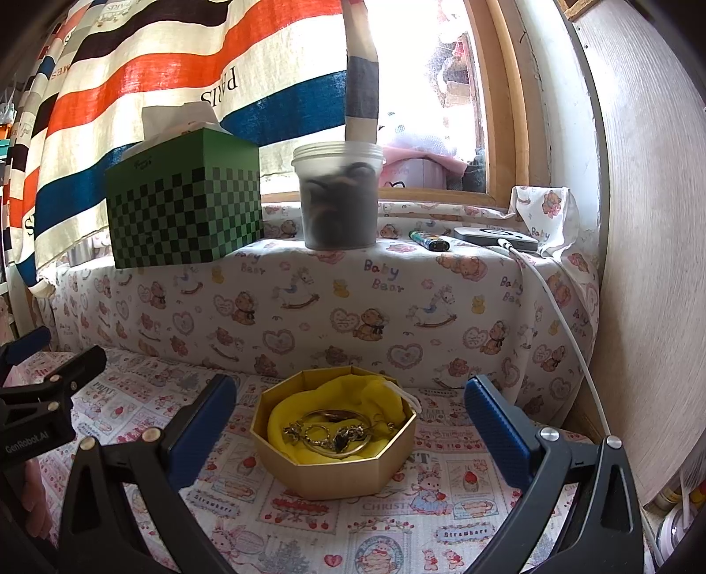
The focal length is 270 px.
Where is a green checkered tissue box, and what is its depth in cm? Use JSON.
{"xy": [182, 200], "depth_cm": 21.2}
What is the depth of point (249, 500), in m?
0.143
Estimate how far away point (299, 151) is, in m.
0.230
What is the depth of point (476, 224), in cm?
32.1
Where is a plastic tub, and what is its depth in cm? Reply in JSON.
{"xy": [336, 174], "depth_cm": 23.3}
